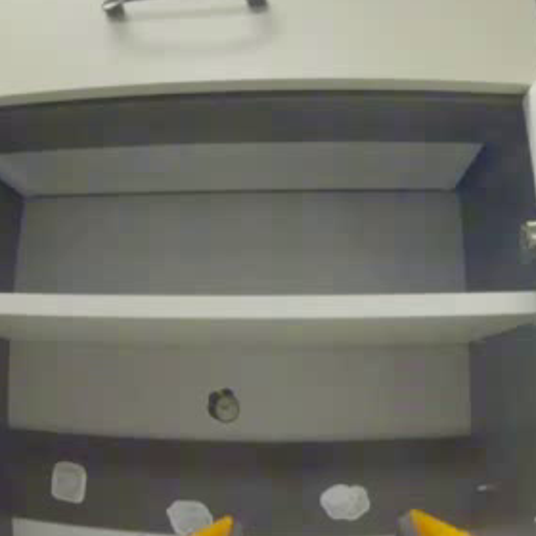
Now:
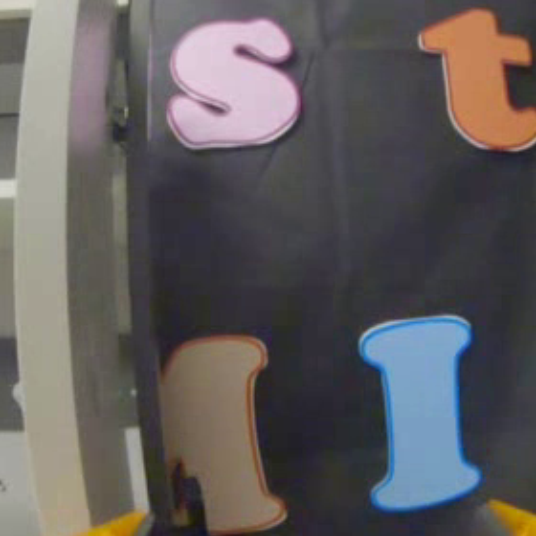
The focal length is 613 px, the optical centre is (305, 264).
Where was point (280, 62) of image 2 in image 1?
out of view
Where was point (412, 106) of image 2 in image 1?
out of view
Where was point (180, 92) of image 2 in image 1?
hidden
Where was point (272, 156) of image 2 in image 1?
out of view
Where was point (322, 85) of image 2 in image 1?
out of view
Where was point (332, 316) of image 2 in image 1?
out of view
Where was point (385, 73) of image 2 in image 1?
out of view
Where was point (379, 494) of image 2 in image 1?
out of view
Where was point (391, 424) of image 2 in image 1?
out of view
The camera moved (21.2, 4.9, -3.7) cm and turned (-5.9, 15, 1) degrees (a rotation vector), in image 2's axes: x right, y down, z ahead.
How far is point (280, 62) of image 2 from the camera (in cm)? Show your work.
In image 1: out of view, so can't triangulate
Depth by eye ≈ 86.9 cm
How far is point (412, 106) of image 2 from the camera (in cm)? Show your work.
In image 1: out of view, so can't triangulate
Depth by eye ≈ 87.0 cm
